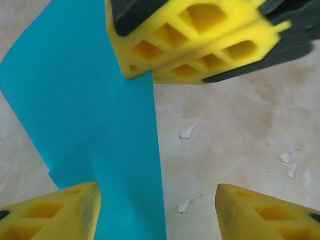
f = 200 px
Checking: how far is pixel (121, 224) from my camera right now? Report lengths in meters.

Roughly 0.118 meters from the viewpoint.

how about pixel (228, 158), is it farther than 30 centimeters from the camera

no

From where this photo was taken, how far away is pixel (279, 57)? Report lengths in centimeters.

That's 6.3 centimeters.

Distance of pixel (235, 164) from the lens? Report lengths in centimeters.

13.9 centimeters.

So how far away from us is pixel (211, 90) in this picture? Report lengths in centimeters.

16.9 centimeters.

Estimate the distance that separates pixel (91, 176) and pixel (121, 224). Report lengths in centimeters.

Looks like 3.5 centimeters.

